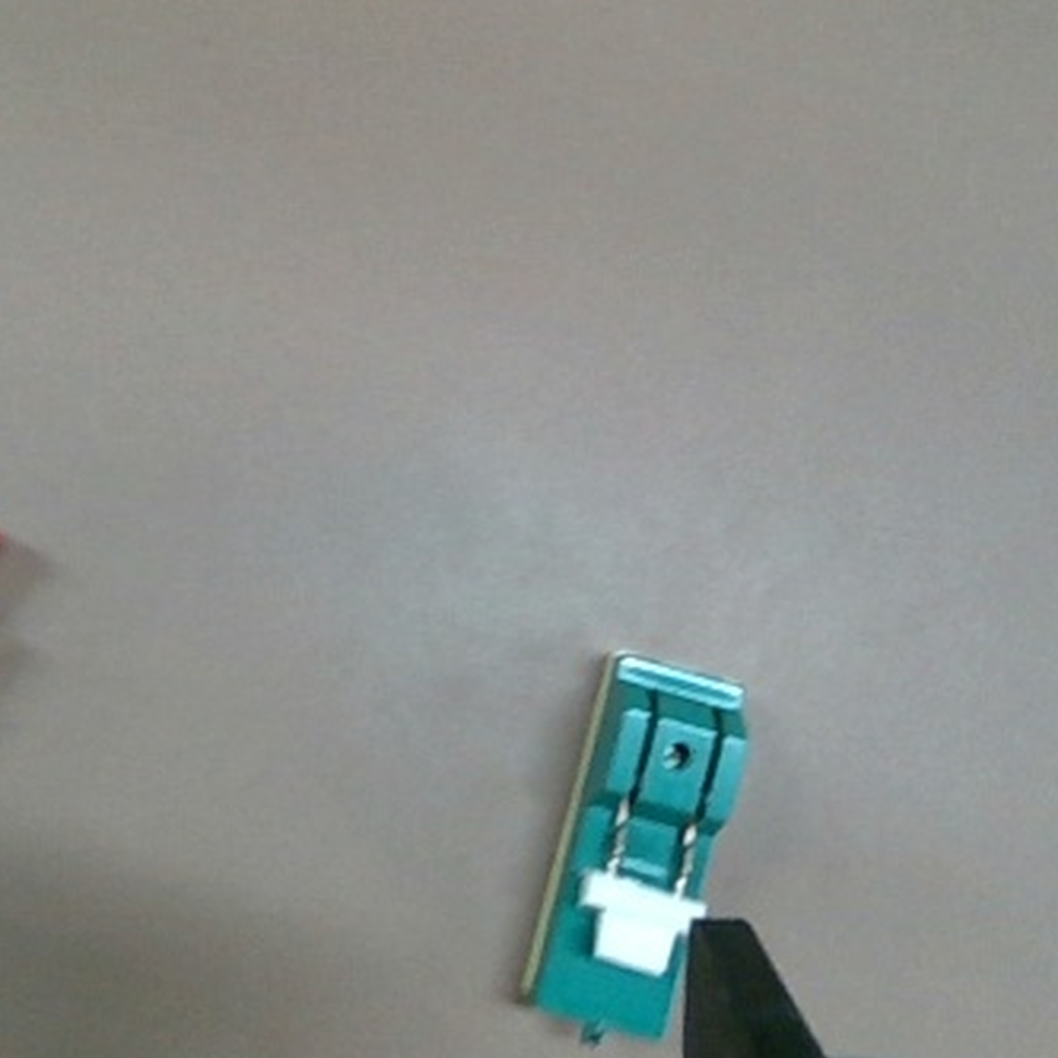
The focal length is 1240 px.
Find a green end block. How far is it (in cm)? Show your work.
Position in the image: (665, 745)
Edge pixels: (564, 835), (702, 872)
Apparent span = sqrt((702 - 564)^2 + (872 - 835)^2) = 143 px
Physical span ≈ 4.5 cm
Distance from the camera = focal length * physical span / apparent span = 1240 * 4.5 / 143 = 39.0 cm
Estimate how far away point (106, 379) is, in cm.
43.9
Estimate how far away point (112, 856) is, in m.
0.419
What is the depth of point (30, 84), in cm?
45.1
